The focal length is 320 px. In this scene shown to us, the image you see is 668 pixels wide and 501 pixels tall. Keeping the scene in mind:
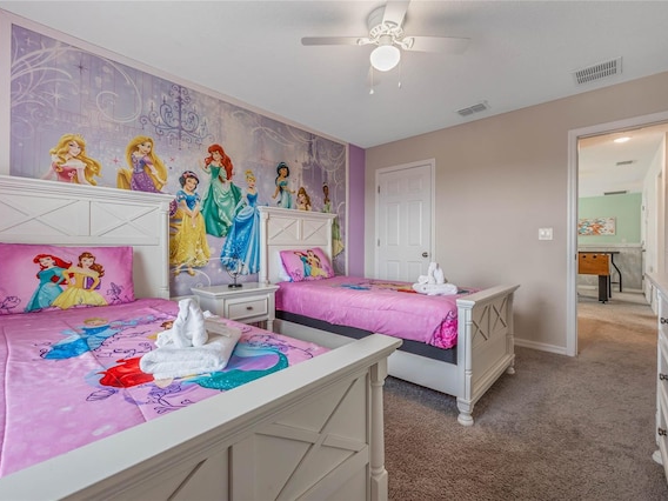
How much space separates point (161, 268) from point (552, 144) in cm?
386

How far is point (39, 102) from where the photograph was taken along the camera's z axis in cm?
211

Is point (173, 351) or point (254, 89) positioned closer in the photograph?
point (173, 351)

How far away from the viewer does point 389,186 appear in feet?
14.9

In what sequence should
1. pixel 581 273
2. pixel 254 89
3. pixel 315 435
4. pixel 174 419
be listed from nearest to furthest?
pixel 174 419 < pixel 315 435 < pixel 254 89 < pixel 581 273

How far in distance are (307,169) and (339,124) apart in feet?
2.18

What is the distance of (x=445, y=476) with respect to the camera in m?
1.52

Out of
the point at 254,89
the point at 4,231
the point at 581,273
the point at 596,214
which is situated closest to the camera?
the point at 4,231

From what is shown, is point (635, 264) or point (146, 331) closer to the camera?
point (146, 331)

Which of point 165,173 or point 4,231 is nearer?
point 4,231

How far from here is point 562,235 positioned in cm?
317

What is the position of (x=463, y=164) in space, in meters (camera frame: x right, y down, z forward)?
(1.55, -1.03, 3.82)

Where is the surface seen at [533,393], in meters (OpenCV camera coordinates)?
(1.45, 1.04, 2.34)

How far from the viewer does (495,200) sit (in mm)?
3609

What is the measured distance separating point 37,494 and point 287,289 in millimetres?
2641

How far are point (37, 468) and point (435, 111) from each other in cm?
383

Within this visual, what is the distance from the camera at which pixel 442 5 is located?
1.96m

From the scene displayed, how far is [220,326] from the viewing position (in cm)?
130

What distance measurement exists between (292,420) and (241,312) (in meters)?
1.88

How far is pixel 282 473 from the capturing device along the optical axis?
826mm

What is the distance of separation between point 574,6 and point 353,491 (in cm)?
284

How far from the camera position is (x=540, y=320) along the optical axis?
130 inches

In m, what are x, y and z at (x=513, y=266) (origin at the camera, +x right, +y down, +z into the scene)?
(1.95, 0.17, 3.49)
